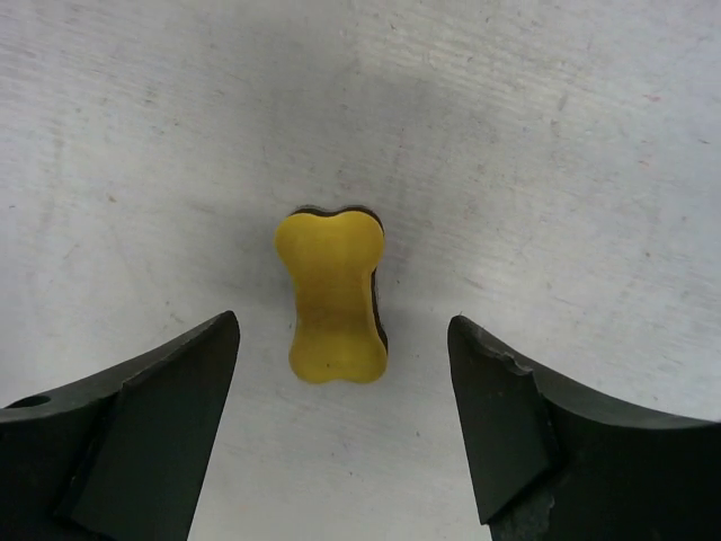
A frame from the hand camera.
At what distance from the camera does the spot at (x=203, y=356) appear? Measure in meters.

0.120 meters

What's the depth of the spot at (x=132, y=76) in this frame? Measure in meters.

0.161 meters

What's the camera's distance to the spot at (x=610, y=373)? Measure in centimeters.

18.9 centimeters

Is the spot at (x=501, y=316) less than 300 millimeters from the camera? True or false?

true

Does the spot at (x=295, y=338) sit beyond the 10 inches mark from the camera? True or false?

false

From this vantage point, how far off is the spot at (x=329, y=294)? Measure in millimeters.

166 millimeters

